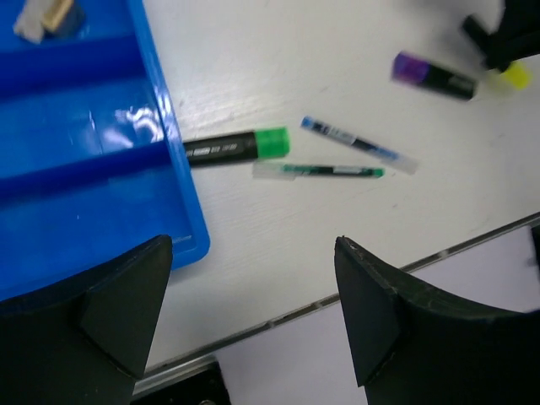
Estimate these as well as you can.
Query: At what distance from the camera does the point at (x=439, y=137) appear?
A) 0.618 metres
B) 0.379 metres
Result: B)
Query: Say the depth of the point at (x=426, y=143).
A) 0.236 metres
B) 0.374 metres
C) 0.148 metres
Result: B)
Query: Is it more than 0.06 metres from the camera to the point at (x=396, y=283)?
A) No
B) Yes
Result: B)
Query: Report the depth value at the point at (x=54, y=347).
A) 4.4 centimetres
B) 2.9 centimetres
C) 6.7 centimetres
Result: C)
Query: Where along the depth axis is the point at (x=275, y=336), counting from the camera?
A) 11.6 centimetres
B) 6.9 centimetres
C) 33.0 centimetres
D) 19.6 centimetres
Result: C)
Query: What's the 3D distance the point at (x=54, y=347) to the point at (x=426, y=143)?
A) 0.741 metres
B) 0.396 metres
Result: B)
